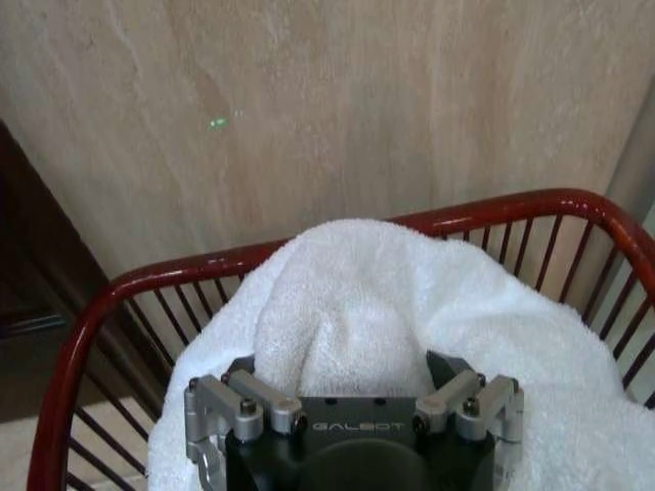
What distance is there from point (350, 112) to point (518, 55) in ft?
0.419

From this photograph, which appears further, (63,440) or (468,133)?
(468,133)

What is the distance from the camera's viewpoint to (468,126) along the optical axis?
0.273 meters

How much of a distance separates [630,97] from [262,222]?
1.043 feet

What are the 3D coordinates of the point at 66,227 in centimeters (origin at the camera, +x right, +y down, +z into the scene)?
(-23.6, -1.6, 29.1)

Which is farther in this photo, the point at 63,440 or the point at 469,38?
the point at 469,38

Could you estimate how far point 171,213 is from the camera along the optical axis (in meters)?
0.304

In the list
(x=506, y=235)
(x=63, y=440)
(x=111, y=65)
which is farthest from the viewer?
(x=506, y=235)

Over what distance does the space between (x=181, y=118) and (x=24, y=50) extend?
103 millimetres

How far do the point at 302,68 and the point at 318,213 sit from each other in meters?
0.101

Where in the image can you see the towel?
(409, 318)

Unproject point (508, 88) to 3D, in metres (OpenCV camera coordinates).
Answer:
(0.137, -0.096, 0.258)

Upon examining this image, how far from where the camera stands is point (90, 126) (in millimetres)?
257

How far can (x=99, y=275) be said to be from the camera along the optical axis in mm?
322

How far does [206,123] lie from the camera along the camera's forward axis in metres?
0.261

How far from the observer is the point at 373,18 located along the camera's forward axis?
0.750ft

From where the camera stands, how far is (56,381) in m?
0.219

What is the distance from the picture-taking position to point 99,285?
1.066 feet
